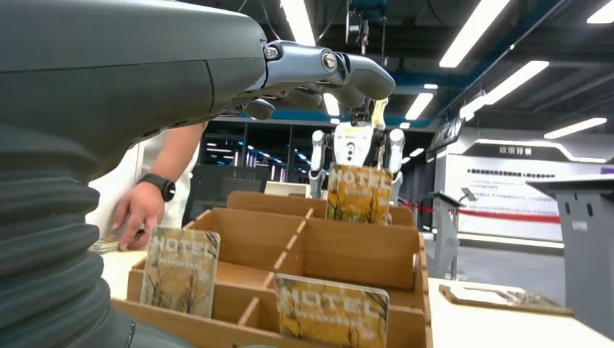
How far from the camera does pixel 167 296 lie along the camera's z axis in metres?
0.199

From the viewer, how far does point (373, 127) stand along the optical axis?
1.989 metres

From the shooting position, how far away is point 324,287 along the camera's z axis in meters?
0.142
